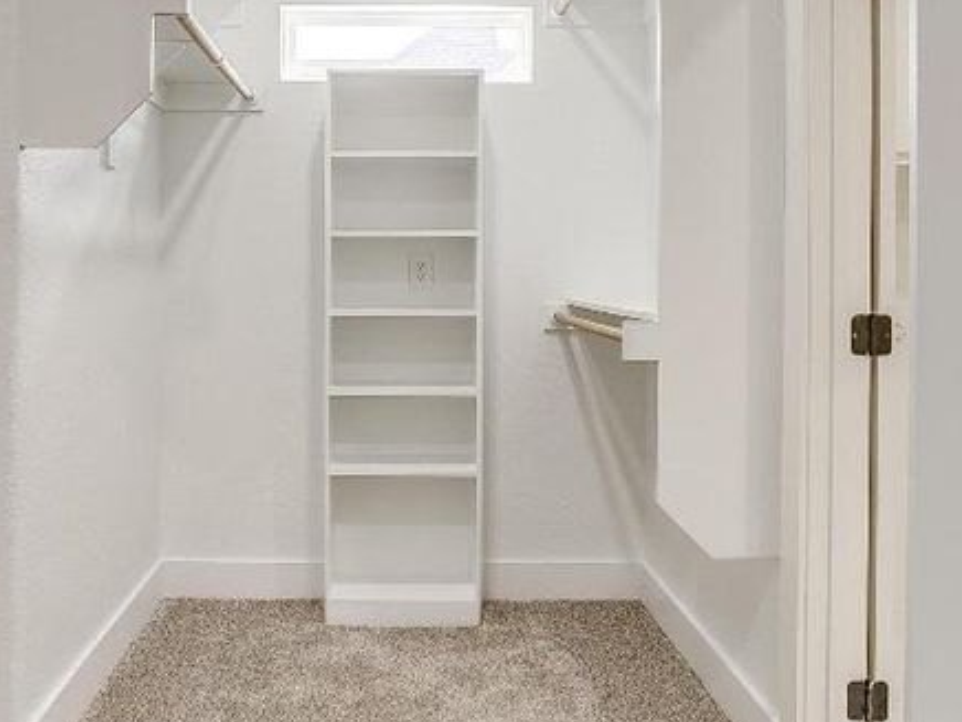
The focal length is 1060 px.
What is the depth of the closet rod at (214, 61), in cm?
265.9
